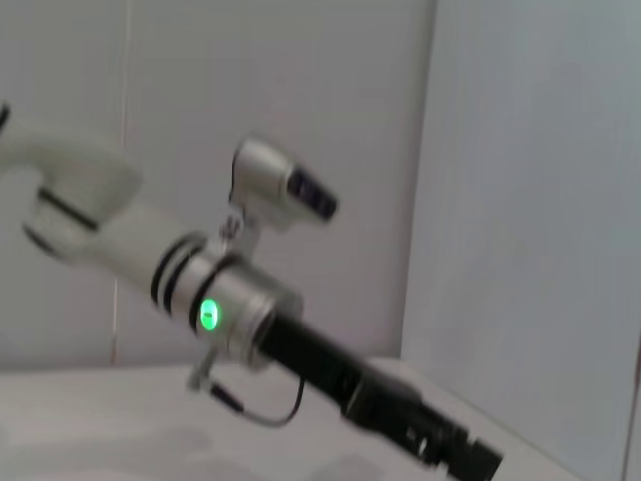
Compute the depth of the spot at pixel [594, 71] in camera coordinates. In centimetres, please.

58.8

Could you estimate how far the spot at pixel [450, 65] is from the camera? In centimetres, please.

77.4

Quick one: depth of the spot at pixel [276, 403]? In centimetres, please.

70.0

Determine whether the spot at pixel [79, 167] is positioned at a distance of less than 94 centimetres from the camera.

Yes.

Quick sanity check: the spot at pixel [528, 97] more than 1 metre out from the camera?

No.

